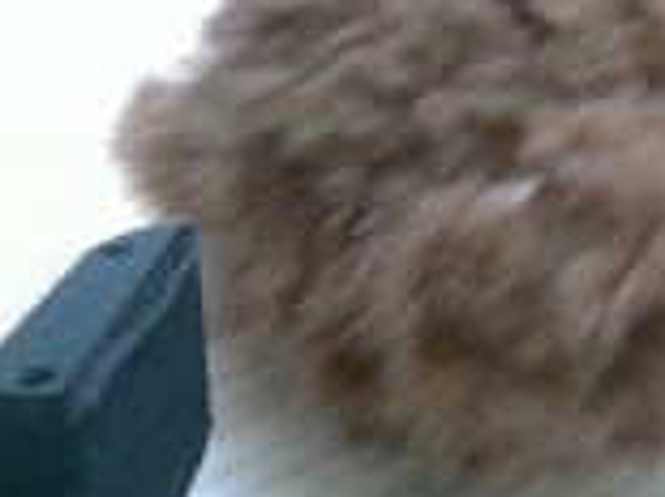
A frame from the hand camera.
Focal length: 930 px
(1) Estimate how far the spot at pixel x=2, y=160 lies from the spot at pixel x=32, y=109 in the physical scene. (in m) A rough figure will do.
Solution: 0.02 m
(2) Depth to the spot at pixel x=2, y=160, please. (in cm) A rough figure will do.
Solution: 23 cm
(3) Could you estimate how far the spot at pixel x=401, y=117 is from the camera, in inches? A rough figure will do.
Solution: 5 in
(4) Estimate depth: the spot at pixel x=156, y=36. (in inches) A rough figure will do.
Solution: 11 in
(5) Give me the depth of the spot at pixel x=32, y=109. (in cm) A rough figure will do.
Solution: 25 cm
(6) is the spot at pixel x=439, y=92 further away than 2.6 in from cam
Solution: yes
